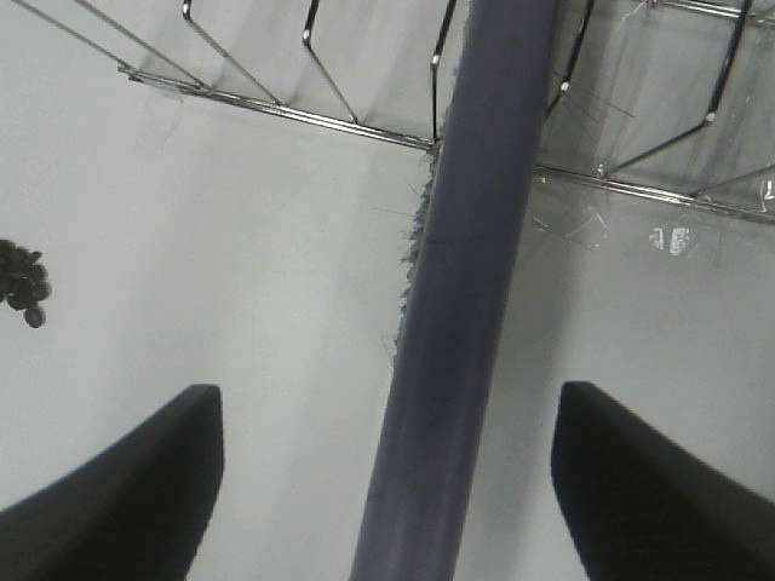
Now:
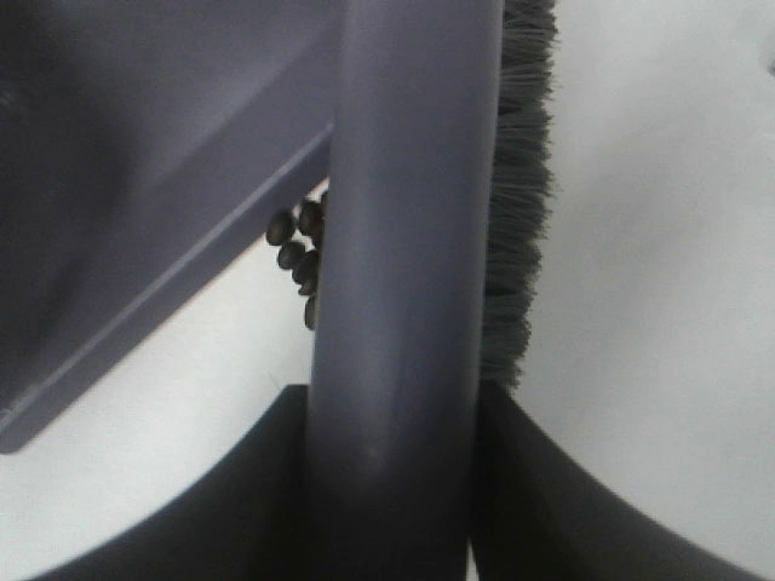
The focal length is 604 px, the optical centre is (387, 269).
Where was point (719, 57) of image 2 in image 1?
[71, 98]
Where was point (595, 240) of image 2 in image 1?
[44, 217]
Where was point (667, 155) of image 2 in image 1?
[64, 159]
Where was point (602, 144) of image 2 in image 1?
[30, 164]
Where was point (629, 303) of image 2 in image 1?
[74, 247]
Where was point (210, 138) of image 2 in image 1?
out of view
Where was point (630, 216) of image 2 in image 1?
[57, 198]
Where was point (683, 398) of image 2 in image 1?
[119, 293]
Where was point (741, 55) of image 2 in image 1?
[81, 93]
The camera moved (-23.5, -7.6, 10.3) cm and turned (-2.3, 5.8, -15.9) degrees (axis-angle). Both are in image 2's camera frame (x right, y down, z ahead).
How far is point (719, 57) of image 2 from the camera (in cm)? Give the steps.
Match in image 1: (71, 98)
Lens distortion: small
Without the rotation = (71, 98) rotated by (2.3, -5.8, 15.9) degrees = (52, -34)
Parallax in x = 52 - 719 = -667 px
Pixels from centre = 52 - 387 = -335 px
Depth = (focal length * move right - pixels from centre * move ahead) / parallax = (604 * (-23.5) - (-335) * 10.3) / (-667) = (-14194 - (-3450.5)) / (-667) = -10743.5 / (-667) = 16.1 cm
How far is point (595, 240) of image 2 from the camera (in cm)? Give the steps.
Match in image 1: (44, 217)
Lens distortion: small
Without the rotation = (44, 217) rotated by (2.3, -5.8, 15.9) degrees = (-11, 81)
Parallax in x = -11 - 595 = -606 px
Pixels from centre = -11 - 387 = -398 px
Depth = (focal length * move right - pixels from centre * move ahead) / parallax = (604 * (-23.5) - (-398) * 10.3) / (-606) = (-14194 - (-4099.4)) / (-606) = -10094.6 / (-606) = 16.7 cm
